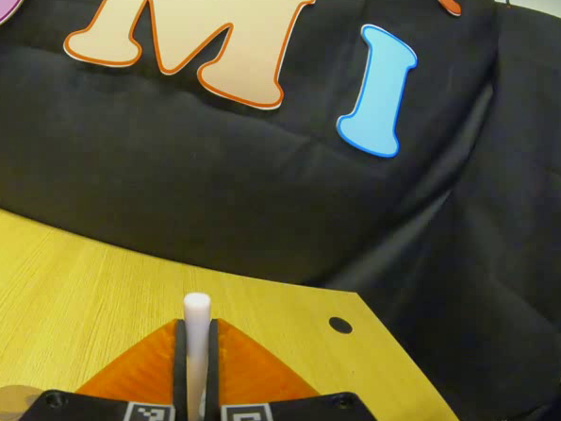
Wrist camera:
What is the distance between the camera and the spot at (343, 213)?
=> roughly 61.0 cm
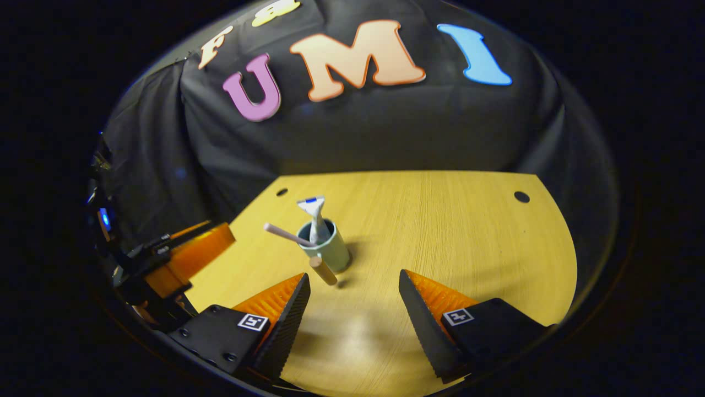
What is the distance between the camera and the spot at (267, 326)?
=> roughly 6.3 cm
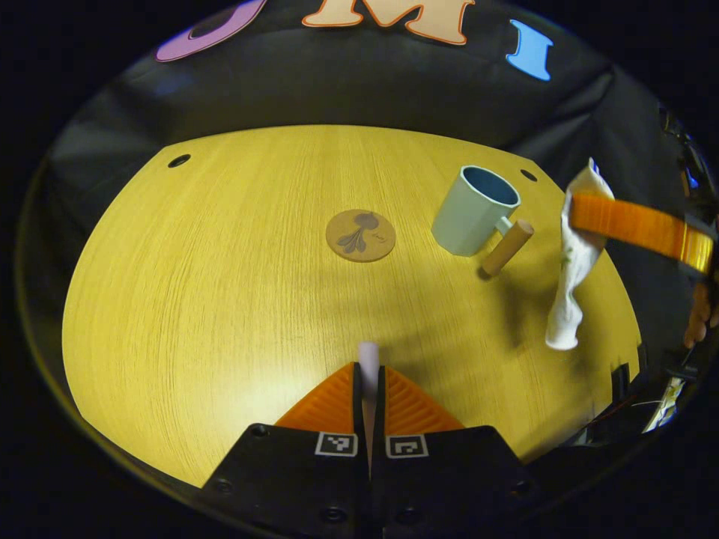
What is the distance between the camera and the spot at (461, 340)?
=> roughly 22.4 cm
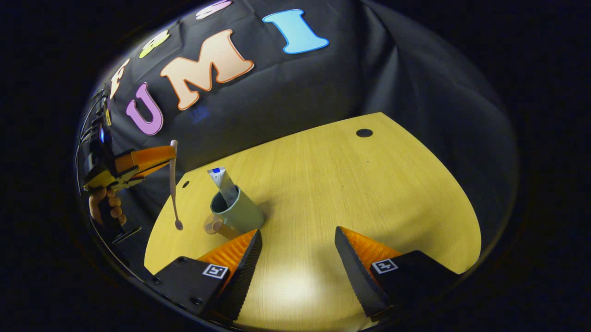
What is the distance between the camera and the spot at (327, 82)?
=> roughly 46.2 cm
